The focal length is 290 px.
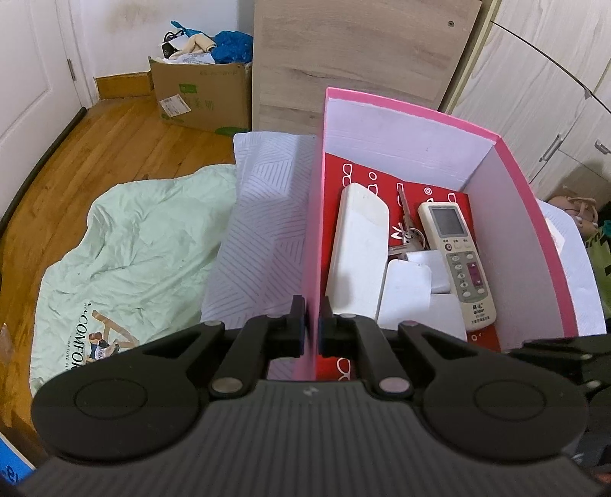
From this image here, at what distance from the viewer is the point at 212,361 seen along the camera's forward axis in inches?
3.05

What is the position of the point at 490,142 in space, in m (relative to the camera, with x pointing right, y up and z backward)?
(0.209, 0.110, -0.269)

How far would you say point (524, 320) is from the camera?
0.201 metres

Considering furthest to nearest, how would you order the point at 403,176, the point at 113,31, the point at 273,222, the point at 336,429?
the point at 113,31
the point at 403,176
the point at 273,222
the point at 336,429

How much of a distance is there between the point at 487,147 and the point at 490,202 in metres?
0.065

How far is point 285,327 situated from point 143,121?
1.113m

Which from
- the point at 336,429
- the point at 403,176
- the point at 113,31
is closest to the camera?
the point at 336,429

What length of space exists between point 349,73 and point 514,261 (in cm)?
53.0

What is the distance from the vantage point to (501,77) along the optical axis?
0.460 m

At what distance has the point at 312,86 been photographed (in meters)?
0.608

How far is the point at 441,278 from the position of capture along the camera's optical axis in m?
0.242

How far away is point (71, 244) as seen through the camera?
59.4 cm

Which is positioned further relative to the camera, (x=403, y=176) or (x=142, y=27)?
(x=142, y=27)

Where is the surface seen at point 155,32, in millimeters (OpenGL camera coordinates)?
(-592, 785, -763)

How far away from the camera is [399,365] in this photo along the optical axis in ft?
0.221

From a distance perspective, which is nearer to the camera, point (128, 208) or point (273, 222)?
point (273, 222)

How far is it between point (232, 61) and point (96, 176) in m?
0.567

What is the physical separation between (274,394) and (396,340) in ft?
0.158

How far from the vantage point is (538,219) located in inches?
7.95

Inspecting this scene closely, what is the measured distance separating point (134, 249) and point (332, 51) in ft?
2.098

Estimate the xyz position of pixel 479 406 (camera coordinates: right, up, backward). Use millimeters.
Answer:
(38, -38, -47)

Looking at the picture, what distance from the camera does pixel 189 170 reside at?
0.782m
